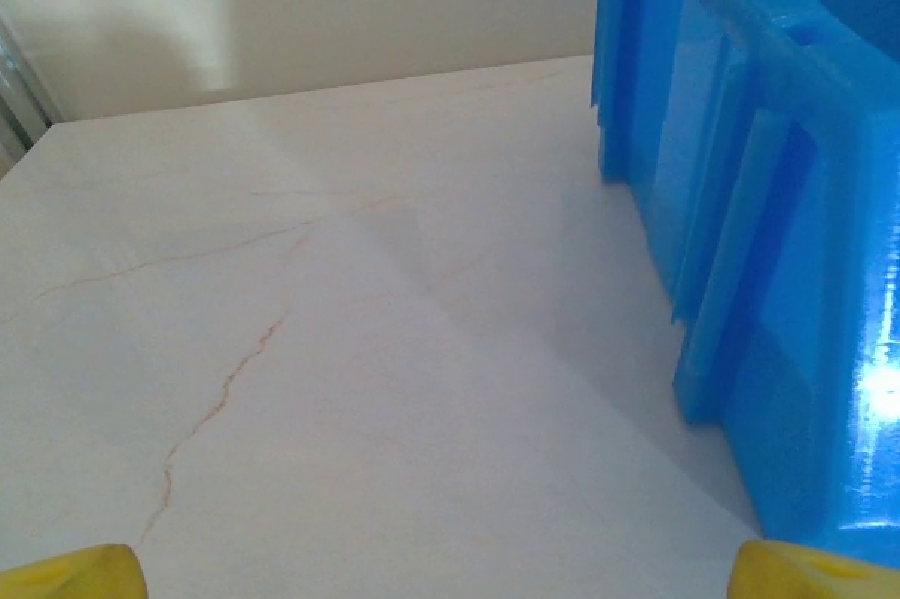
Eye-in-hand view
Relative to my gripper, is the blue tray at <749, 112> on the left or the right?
Right, I think.
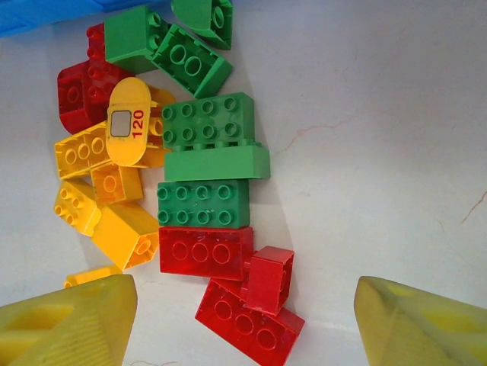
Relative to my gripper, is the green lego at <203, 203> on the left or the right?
Left, I think.
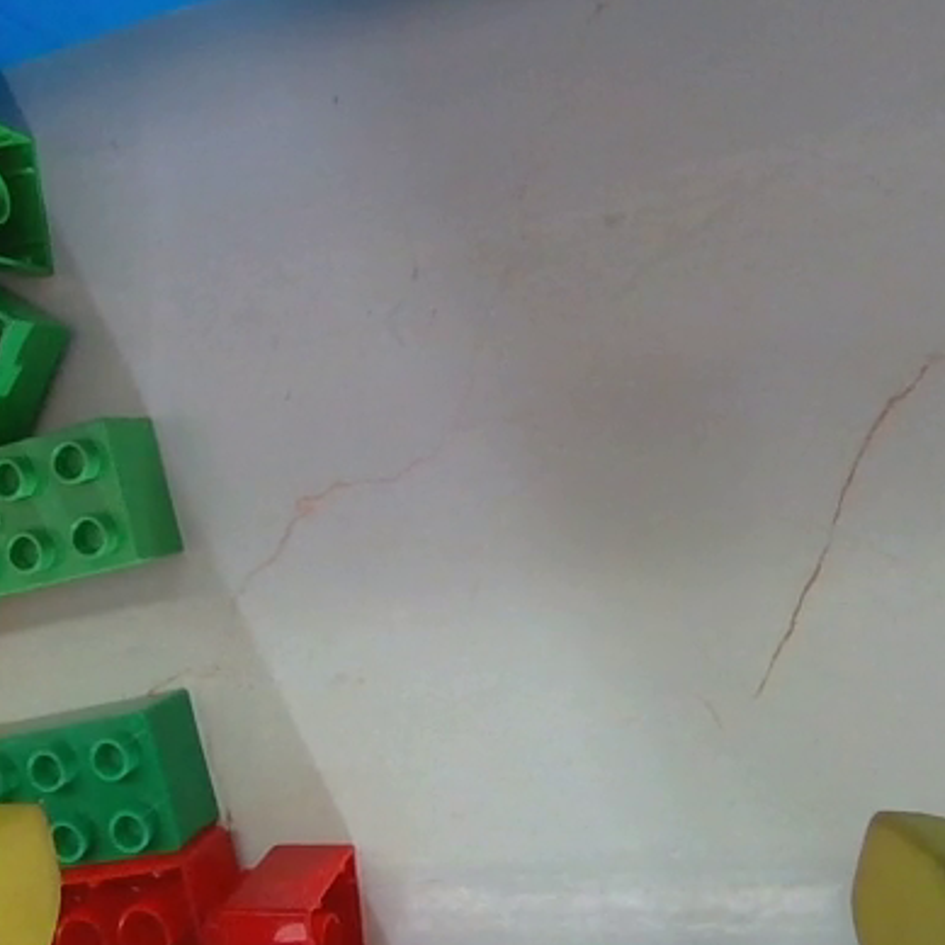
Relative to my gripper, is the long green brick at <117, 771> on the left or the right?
Left, I think.
